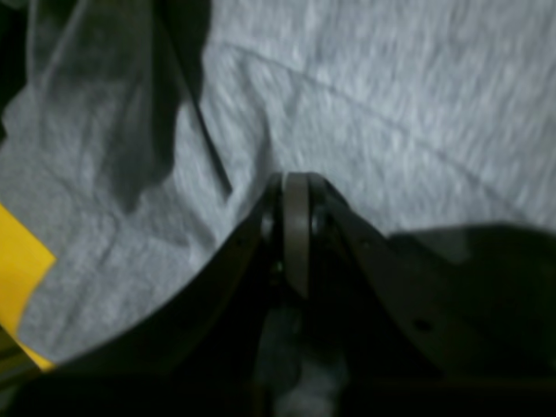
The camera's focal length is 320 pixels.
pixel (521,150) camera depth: 3.2 inches
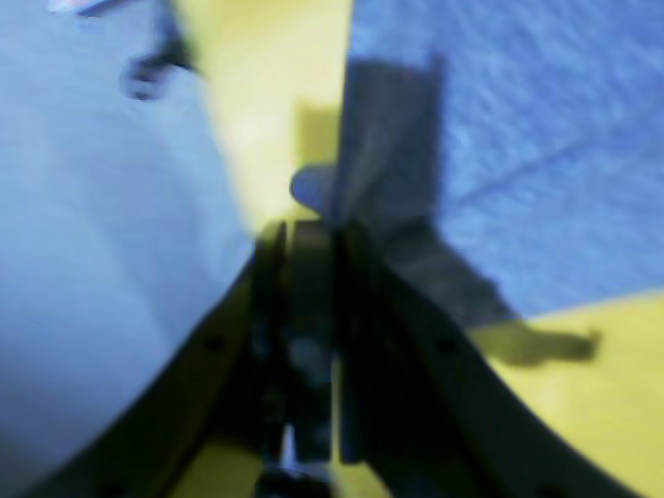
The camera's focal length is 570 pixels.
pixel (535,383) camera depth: 8.7 inches
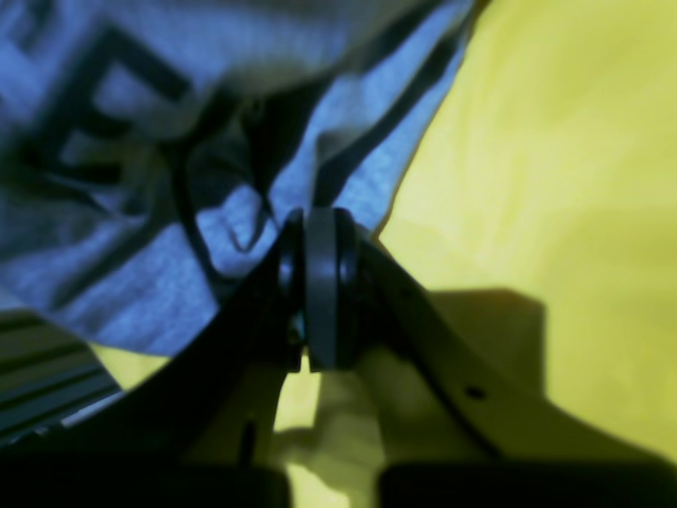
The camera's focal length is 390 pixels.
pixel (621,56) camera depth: 4.8 inches
